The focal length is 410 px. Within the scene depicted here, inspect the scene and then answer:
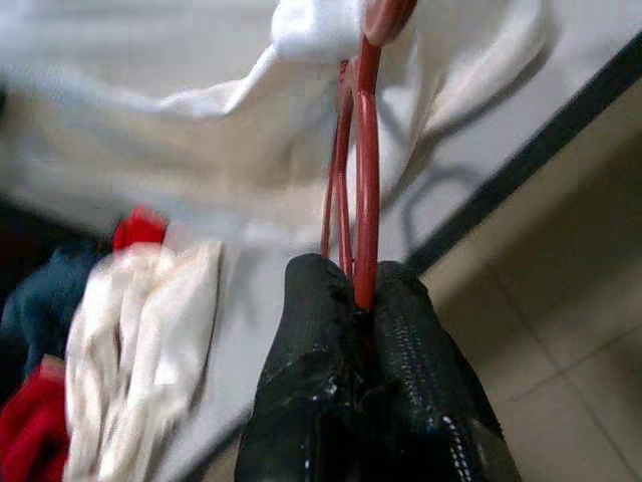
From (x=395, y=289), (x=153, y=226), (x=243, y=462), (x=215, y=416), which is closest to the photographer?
(x=243, y=462)

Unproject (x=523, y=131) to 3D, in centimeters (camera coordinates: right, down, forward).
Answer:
(7.0, -3.7, 13.9)

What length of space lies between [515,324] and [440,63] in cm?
85.2

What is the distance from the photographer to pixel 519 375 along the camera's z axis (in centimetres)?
85.1

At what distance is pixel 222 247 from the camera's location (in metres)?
0.347

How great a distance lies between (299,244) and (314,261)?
0.435ft

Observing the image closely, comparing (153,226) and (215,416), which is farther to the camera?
(153,226)

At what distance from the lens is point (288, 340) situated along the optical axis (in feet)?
0.211

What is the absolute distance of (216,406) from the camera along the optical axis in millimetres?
245

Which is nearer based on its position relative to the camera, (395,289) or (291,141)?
(395,289)

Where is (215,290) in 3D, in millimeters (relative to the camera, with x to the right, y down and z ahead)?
(-81, 40, 322)

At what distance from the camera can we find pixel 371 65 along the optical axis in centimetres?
8.0

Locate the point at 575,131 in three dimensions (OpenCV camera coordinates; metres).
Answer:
(0.088, -0.037, 0.139)

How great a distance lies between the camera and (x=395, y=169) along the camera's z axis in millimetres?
170

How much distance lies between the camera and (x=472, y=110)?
157 mm

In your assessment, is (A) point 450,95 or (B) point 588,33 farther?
(A) point 450,95

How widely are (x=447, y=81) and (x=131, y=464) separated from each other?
320mm

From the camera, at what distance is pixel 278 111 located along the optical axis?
18.2cm

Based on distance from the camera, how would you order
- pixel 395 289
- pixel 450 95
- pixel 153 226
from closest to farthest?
pixel 395 289 < pixel 450 95 < pixel 153 226

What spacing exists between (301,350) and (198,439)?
22.5 centimetres

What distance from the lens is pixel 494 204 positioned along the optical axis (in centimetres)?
15.1

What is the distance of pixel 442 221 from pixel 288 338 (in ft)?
0.340
